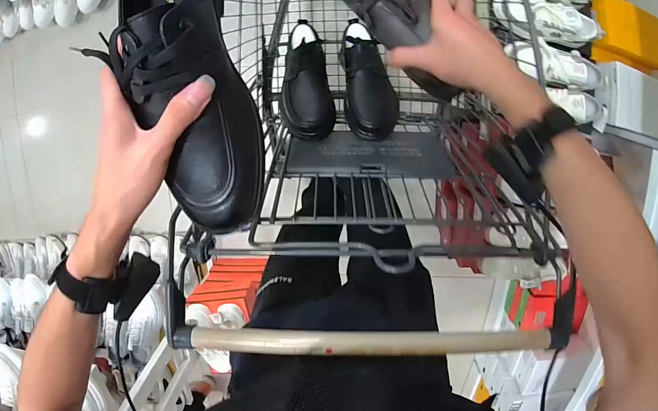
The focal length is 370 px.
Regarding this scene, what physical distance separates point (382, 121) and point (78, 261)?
1.750 ft

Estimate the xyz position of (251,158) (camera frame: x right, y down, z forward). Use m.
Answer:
(-0.063, -0.039, 0.298)

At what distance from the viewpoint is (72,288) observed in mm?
250

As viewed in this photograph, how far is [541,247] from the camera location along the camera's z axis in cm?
41.2

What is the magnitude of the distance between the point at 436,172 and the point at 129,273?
1.471 ft

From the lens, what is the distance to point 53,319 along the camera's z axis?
244 mm

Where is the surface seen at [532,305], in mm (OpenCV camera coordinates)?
(780, 337, 1199)

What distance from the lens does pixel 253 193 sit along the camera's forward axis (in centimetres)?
30.3

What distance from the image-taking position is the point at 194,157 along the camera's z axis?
10.82 inches

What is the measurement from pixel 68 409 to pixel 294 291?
0.40 meters

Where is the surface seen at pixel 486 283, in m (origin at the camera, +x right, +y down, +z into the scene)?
(0.809, 0.363, 1.716)

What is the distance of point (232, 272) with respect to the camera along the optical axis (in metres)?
1.25

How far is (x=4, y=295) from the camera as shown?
3.191 feet

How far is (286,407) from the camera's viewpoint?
0.28m

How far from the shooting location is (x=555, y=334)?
39.5cm

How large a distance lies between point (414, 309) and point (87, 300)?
47.0 cm
